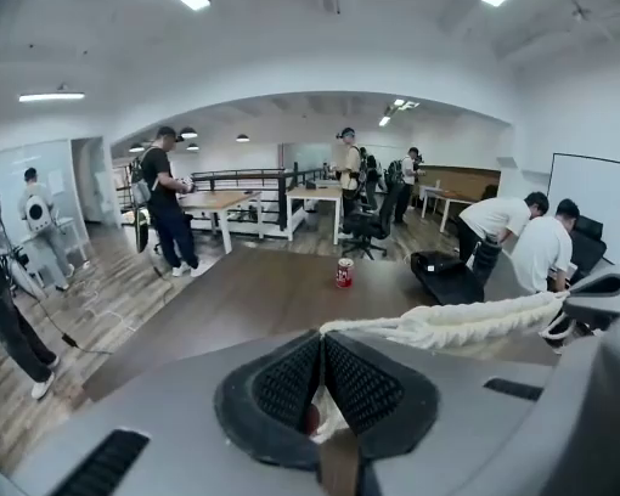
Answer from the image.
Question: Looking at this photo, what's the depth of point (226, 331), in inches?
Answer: 17.2 inches

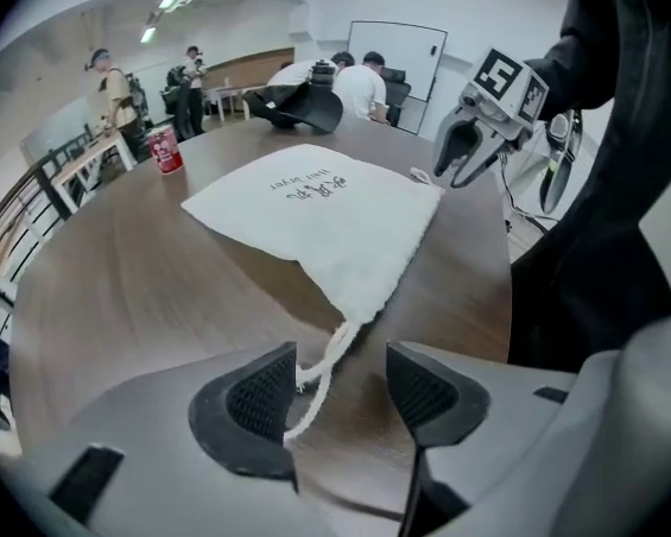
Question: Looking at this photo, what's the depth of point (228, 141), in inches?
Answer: 13.1 inches

